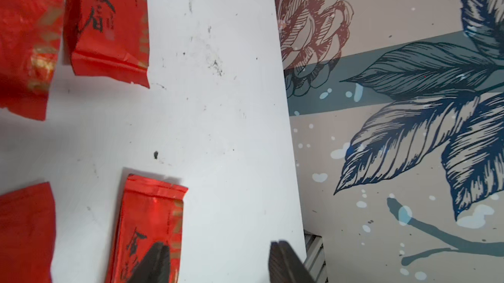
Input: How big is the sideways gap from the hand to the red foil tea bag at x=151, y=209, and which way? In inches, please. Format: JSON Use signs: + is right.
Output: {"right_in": -2.0}
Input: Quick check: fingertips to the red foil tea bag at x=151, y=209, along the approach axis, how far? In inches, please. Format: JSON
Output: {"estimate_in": 2.8}
